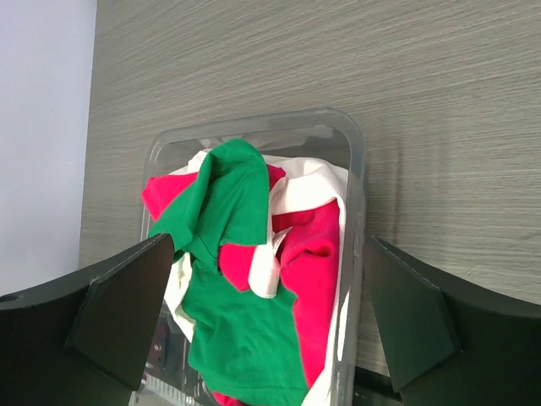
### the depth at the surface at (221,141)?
approx. 36.0 centimetres

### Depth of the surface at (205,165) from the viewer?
approx. 30.8 centimetres

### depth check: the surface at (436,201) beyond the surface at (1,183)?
no

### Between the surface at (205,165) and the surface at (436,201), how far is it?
approx. 21.8 centimetres

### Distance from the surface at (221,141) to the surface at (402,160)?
approx. 19.0 centimetres

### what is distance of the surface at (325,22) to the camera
approx. 39.1 centimetres

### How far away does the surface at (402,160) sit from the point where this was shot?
approx. 32.9 centimetres

